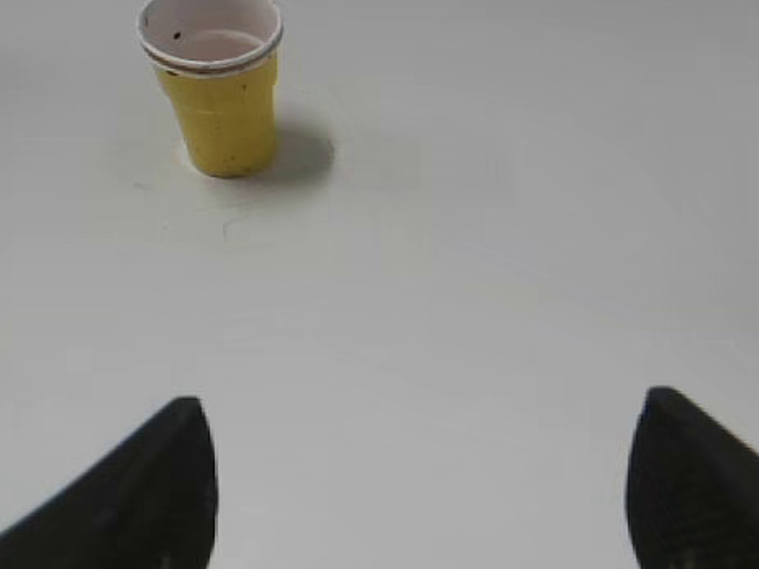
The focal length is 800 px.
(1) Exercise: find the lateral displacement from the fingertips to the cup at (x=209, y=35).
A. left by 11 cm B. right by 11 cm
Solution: A. left by 11 cm
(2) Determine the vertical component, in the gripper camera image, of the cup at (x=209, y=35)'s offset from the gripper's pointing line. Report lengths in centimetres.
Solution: Up by 2 cm
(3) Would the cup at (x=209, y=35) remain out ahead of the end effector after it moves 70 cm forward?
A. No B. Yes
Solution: A. No
